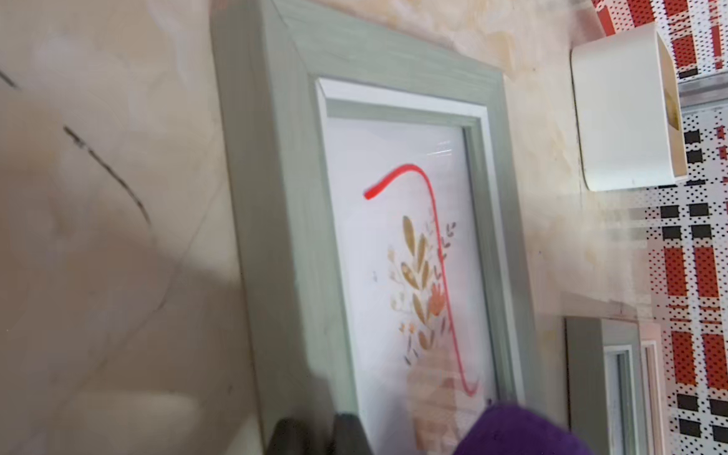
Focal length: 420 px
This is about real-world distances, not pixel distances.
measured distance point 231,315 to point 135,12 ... 6.8 cm
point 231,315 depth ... 9.9 cm
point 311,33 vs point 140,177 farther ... point 311,33
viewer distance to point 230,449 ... 9.7 cm
